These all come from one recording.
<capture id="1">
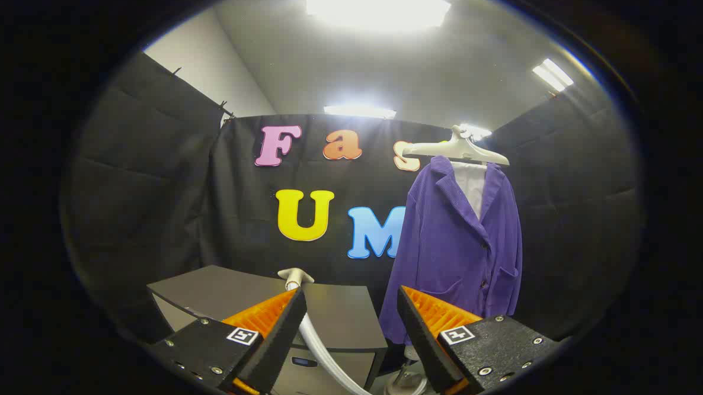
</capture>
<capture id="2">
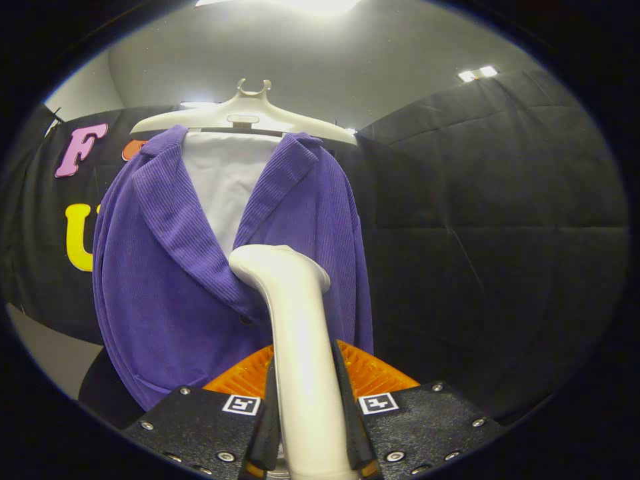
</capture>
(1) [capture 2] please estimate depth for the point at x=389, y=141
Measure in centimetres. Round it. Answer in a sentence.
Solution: Looking through the camera, the point at x=389, y=141 is about 78 cm away.
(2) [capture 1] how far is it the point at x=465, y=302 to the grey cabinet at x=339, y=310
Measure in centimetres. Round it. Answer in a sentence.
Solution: The segment joining the point at x=465, y=302 and the grey cabinet at x=339, y=310 has a length of 33 cm.
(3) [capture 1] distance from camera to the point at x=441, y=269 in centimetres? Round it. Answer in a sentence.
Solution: The z-distance from the camera to the point at x=441, y=269 is 41 cm.
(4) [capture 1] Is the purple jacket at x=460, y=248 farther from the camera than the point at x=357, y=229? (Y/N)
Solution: N
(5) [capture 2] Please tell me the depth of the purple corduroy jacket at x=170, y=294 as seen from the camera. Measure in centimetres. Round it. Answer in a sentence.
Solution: The purple corduroy jacket at x=170, y=294 lies at roughly 18 cm from the camera.
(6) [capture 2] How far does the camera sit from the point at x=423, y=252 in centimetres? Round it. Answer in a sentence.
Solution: In camera coordinates, the point at x=423, y=252 has a depth of 64 cm.
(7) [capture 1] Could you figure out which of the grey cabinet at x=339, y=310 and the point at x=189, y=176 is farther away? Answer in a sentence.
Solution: Between the grey cabinet at x=339, y=310 and the point at x=189, y=176, the one lying at greater depth is the point at x=189, y=176.
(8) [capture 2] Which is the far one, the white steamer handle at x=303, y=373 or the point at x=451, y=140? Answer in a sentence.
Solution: Of the white steamer handle at x=303, y=373 and the point at x=451, y=140, the one farther from the camera is the point at x=451, y=140.
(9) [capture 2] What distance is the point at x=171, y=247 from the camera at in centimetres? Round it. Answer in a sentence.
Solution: The point at x=171, y=247 lies at roughly 17 cm from the camera.
